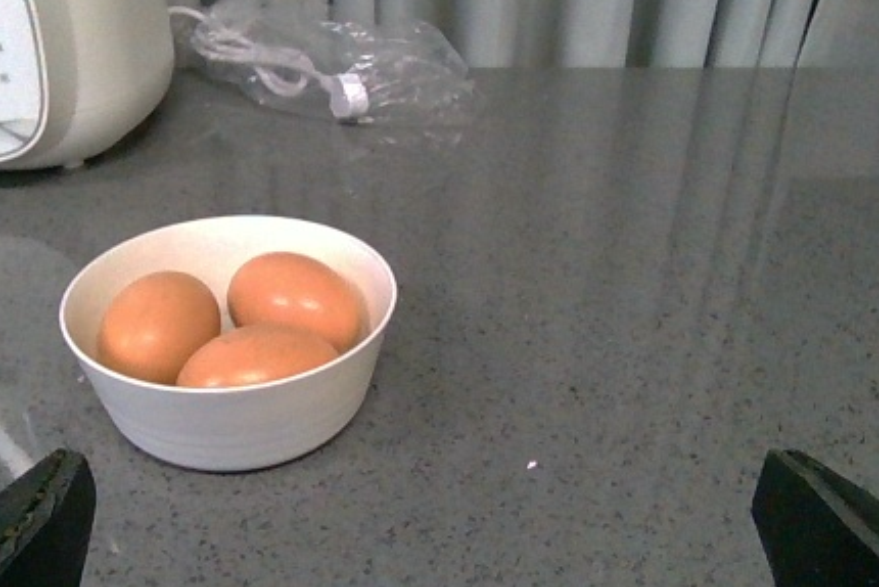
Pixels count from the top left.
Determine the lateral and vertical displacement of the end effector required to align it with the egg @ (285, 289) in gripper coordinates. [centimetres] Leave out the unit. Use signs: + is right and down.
(-3.0, 8.0)
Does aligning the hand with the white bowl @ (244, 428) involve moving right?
no
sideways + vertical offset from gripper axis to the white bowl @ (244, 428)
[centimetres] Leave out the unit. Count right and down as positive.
(-3.9, 9.4)
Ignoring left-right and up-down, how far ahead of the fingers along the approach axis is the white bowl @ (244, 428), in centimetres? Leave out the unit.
12.2
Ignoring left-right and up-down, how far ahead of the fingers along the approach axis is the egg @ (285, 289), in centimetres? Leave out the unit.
18.4
